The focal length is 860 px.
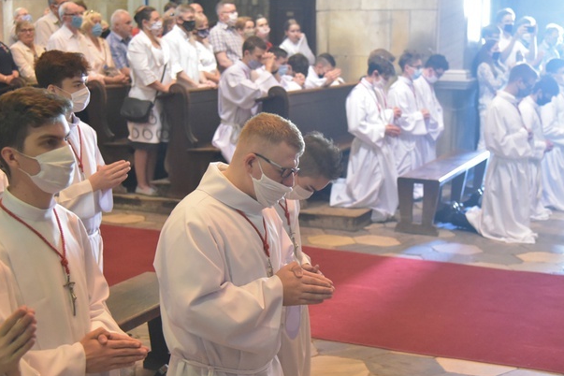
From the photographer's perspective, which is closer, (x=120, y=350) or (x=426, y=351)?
(x=120, y=350)

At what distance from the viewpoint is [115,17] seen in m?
9.76

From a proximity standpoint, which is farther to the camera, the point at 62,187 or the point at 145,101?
the point at 145,101

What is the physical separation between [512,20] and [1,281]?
10.9 meters

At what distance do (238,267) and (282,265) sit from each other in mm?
339

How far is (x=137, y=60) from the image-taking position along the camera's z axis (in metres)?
8.58

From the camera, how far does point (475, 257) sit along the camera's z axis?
7.07 metres

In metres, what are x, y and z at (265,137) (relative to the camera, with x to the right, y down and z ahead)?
(-0.05, -0.16, 2.77)

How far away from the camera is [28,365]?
7.13 ft

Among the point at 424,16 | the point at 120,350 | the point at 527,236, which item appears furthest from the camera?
the point at 424,16

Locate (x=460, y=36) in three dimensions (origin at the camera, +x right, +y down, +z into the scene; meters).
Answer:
(2.22, -1.88, 10.74)

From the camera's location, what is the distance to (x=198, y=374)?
2.84 metres

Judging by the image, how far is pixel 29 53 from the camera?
878 cm

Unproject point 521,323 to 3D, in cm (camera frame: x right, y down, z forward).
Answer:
(149, 84, 537)

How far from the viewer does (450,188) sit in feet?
32.8

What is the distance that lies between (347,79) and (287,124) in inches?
328

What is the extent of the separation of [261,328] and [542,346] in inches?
111

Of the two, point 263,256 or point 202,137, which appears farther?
point 202,137

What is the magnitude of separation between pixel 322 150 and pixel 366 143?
4932mm

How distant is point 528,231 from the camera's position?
7841mm

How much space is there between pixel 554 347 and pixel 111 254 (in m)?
3.53

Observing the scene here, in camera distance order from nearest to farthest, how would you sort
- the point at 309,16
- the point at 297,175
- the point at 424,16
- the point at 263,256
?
1. the point at 263,256
2. the point at 297,175
3. the point at 424,16
4. the point at 309,16

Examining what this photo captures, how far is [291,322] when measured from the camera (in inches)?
121
